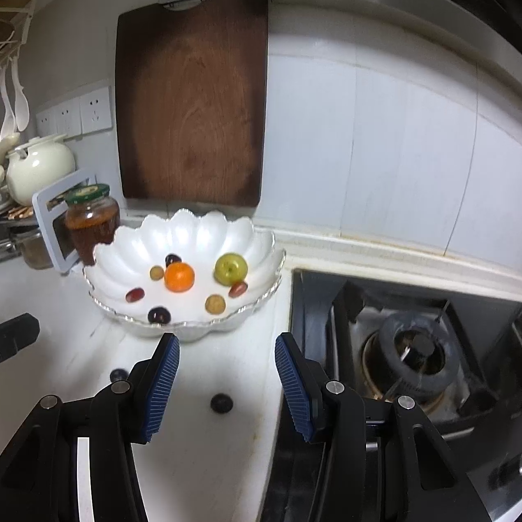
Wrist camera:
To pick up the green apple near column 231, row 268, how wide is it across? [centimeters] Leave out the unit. 5.0
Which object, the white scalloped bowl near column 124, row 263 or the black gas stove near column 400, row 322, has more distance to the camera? white scalloped bowl
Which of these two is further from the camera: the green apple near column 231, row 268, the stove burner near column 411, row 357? green apple
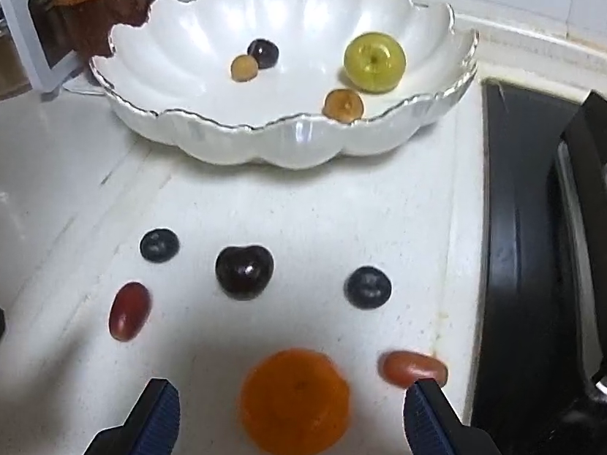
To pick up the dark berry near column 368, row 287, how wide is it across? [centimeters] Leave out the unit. 2.2
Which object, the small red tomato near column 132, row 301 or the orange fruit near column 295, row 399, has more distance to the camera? small red tomato
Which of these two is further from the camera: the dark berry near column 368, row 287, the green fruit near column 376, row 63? green fruit
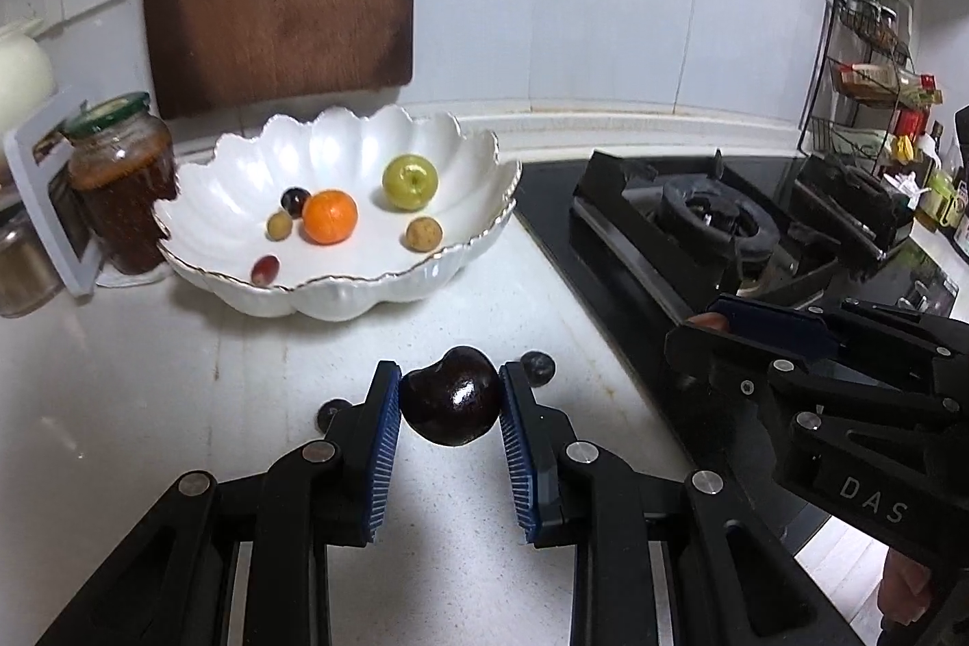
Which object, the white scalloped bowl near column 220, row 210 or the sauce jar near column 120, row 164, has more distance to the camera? white scalloped bowl
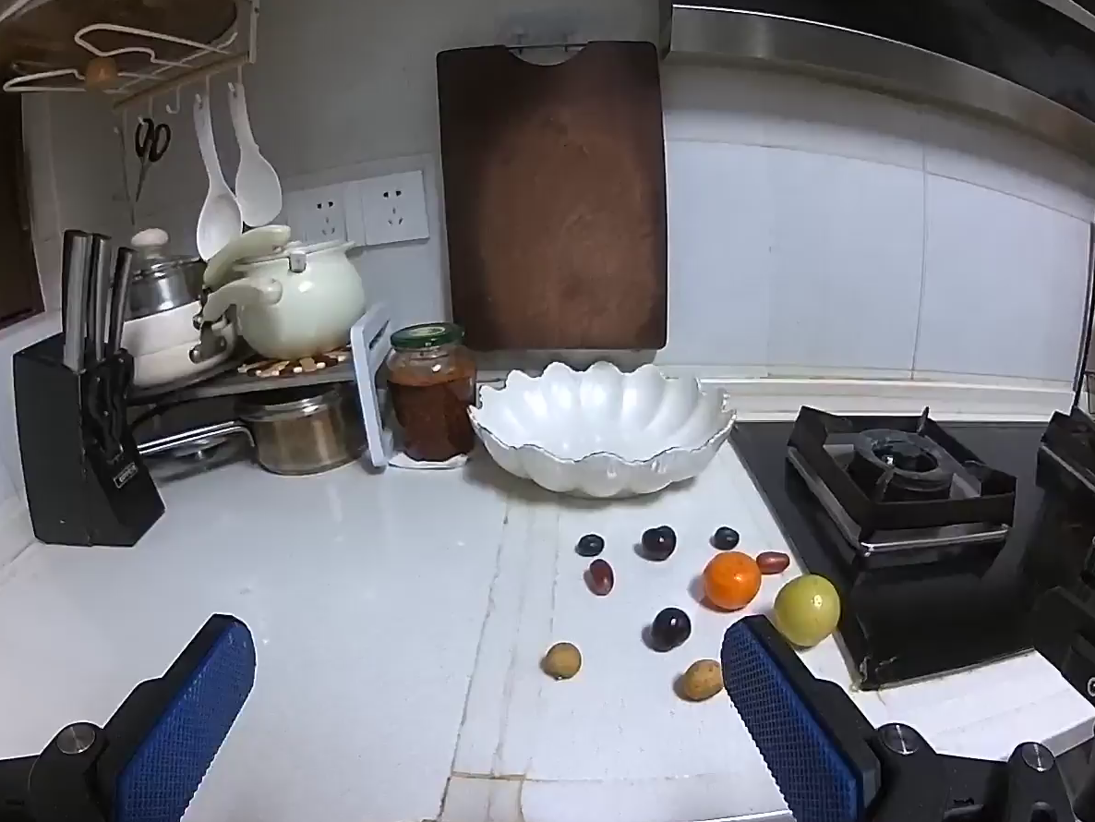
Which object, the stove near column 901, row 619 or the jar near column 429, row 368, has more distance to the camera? jar
